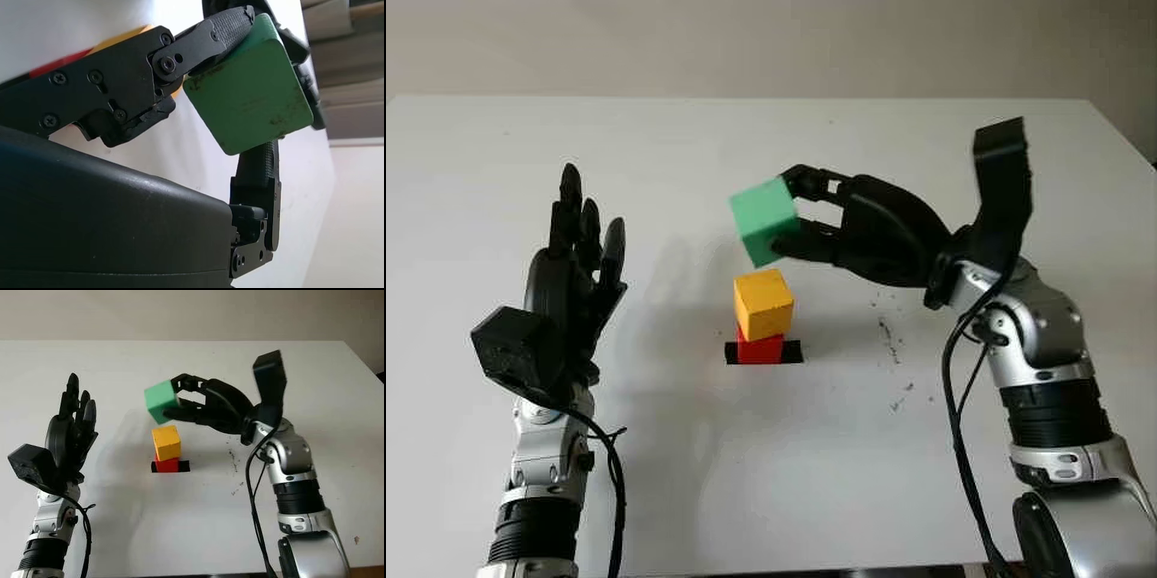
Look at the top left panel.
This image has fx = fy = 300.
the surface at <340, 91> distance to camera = 110 centimeters
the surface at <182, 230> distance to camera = 8 centimeters
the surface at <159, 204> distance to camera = 7 centimeters
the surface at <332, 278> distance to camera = 60 centimeters
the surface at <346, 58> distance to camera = 105 centimeters
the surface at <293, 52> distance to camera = 22 centimeters
